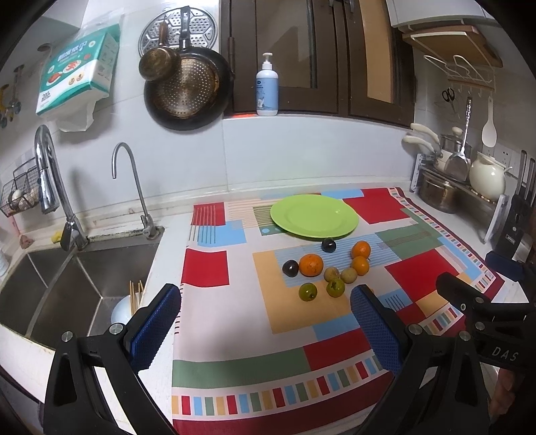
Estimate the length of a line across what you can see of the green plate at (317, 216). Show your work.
Physical span ≈ 22.0 cm
Edge pixels: (270, 213), (358, 219)
Apparent span = √((358 − 270)² + (219 − 213)²) = 88 px
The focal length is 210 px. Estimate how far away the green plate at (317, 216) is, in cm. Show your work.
Depth = focal length × physical span / apparent span = 210 × 22.0 / 88 = 52.5 cm
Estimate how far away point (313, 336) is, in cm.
24.5
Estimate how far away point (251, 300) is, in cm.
30.5
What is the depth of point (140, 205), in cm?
52.8
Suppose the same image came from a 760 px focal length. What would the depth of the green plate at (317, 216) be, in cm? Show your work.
Depth = focal length × physical span / apparent span = 760 × 22.0 / 88 = 190.0 cm
